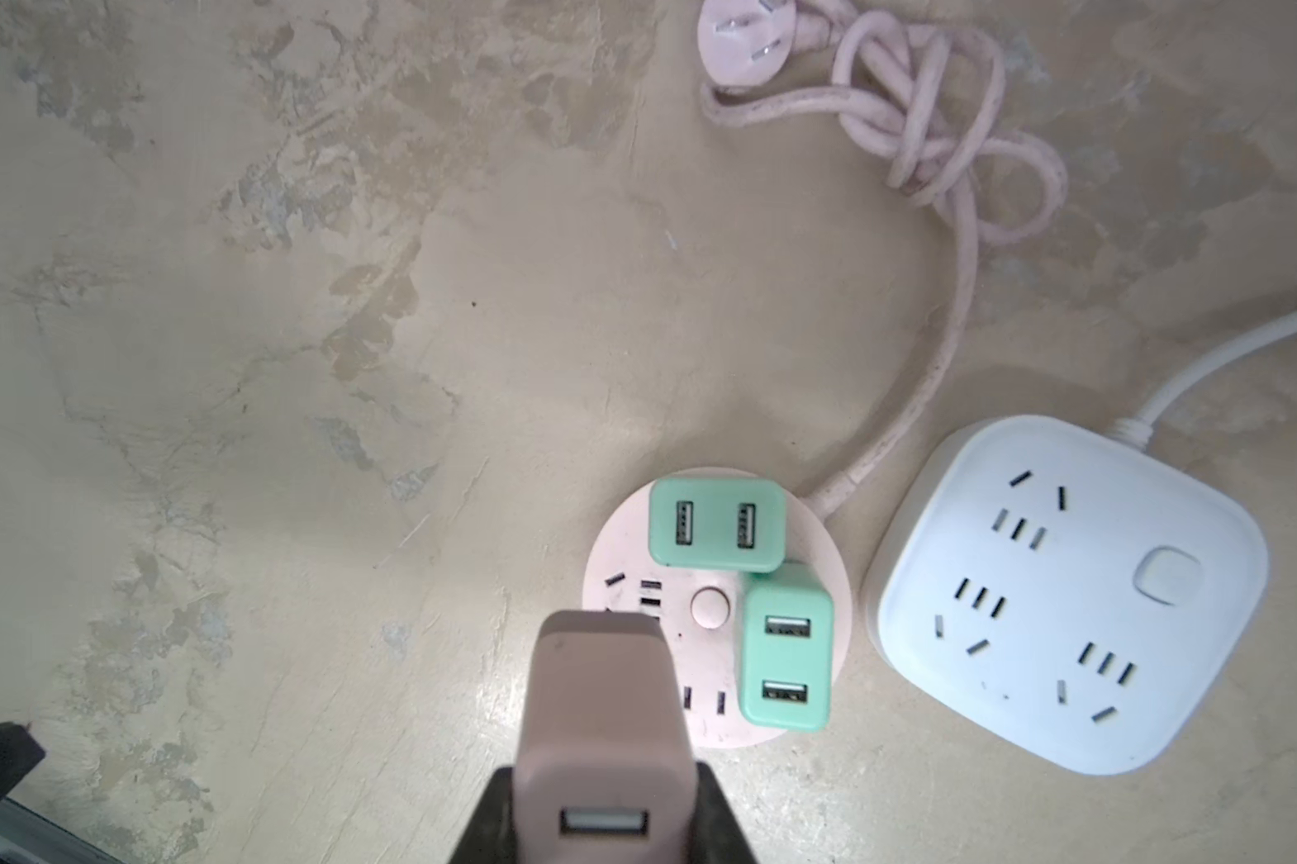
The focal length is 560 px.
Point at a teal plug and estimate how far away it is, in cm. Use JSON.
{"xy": [786, 607], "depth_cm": 16.0}
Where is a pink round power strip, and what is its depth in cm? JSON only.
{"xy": [692, 600], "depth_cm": 21.1}
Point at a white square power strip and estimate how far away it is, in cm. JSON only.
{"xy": [1066, 580], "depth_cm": 18.4}
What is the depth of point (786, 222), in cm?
22.8
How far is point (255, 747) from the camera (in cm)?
29.4
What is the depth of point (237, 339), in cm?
28.8
